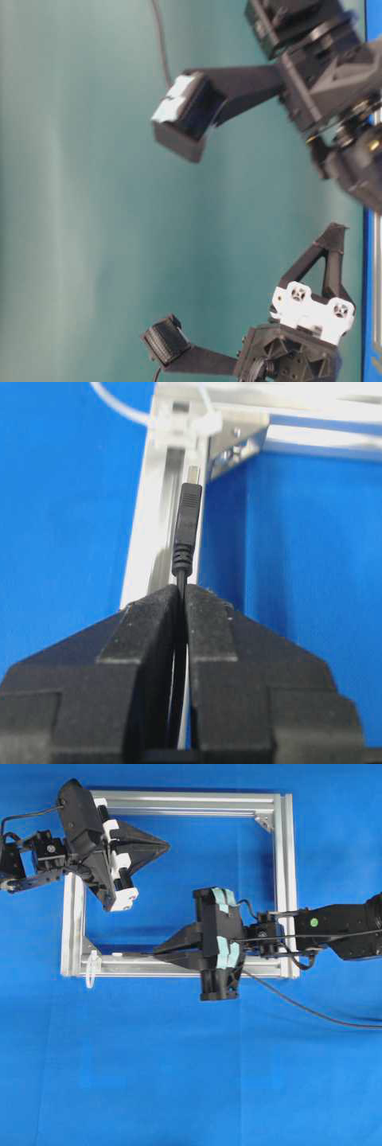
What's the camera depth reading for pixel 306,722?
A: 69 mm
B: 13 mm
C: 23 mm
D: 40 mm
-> A
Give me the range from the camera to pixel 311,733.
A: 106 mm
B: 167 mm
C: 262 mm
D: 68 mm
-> D
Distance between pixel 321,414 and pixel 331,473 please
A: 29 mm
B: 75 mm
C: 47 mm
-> A
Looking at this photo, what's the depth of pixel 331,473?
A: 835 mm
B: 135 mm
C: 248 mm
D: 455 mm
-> C
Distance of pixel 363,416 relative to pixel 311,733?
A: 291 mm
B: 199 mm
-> B
